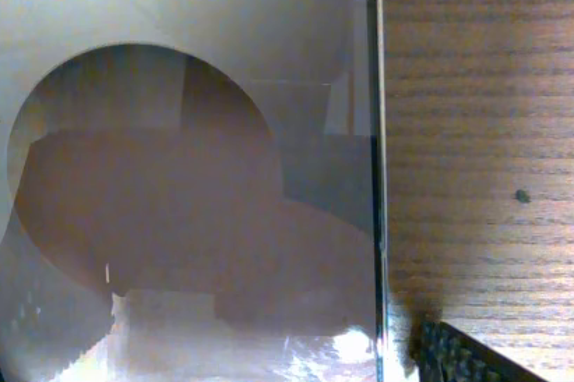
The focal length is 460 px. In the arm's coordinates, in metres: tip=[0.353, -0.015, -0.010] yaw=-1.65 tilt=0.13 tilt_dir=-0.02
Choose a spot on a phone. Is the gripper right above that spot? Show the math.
Phone: pixel (178, 116)
Spot straight below the gripper: (218, 345)
Error right in the image ~ -0.008 m
Error up in the image ~ 0.049 m
Image right, in the arm's axes = (cos(yaw), sin(yaw)) = (cos(-1.65), sin(-1.65)) = (-0.079, -0.997)
Image up, in the arm's axes = (-sin(yaw), cos(yaw)) = (0.997, -0.079)
Move = error right * image right + error up * image up = -0.008 * (-0.079, -0.997) + 0.049 * (0.997, -0.079) = (0.049, 0.004) m
Target = tip + move = (0.353, -0.015) + (0.049, 0.004) = (0.402, -0.011) m
Distance to move = sqrt(0.049**2 + 0.004**2) = 0.049 m
Lined up (within 0.02 m)? 0.049 >= 0.02, so no
